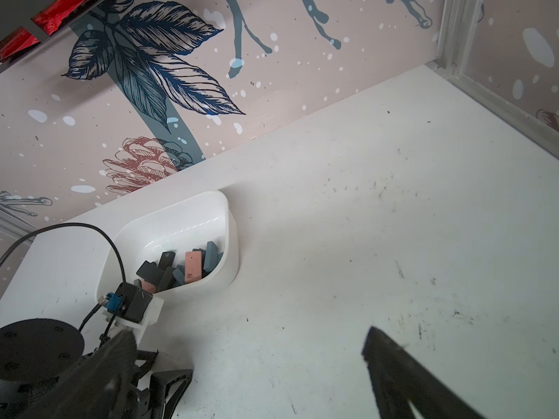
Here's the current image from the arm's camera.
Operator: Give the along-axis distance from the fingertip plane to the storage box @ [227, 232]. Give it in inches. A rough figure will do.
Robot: Counting only the direction the gripper points, the storage box @ [227, 232] is ahead of the jaw tips by 9 inches.
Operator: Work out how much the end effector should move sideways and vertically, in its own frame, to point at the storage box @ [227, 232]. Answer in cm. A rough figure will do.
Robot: The sideways and vertical offset from the gripper's axis to the storage box @ [227, 232] is 3 centimeters left and 10 centimeters down.
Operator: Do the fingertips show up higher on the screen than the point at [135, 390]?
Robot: Yes.
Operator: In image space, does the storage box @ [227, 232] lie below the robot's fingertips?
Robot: No.
